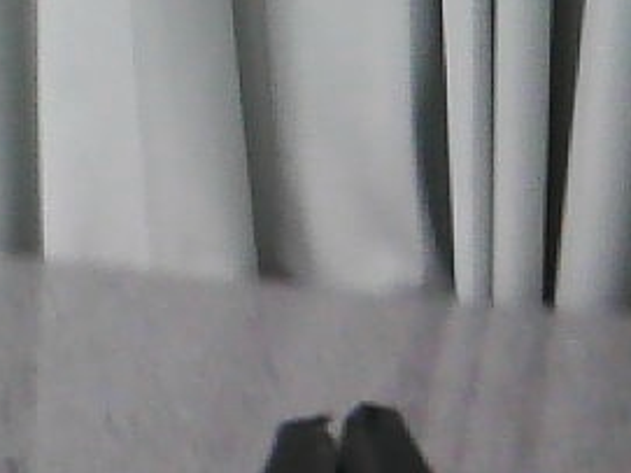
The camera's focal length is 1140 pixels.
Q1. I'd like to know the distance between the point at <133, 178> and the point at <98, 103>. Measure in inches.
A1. They're about 1.8 in apart.

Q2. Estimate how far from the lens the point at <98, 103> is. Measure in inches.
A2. It's about 25.7 in away.

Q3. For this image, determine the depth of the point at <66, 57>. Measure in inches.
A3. It's roughly 25.8 in from the lens.

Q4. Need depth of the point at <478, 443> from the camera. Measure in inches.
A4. Approximately 18.3 in.

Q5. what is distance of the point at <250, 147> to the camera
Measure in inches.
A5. It's 26.6 in away.

